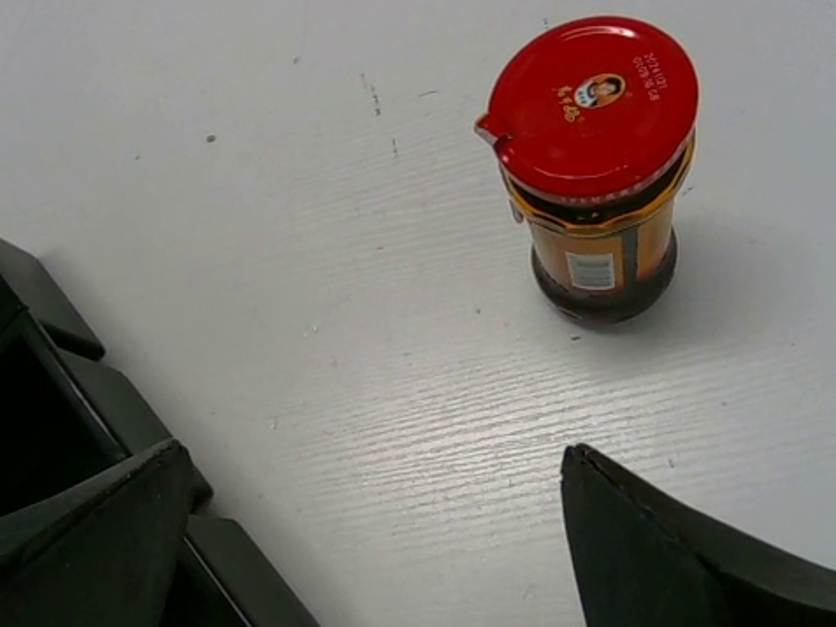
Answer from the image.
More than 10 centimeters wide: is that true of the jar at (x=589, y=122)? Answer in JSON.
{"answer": false}

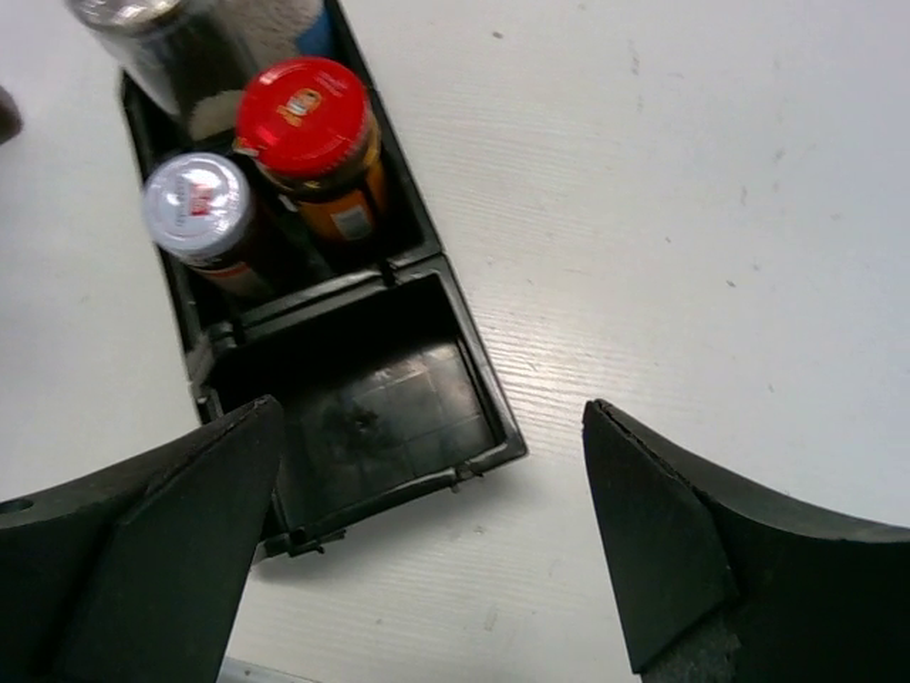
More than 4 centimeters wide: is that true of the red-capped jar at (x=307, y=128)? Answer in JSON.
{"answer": true}

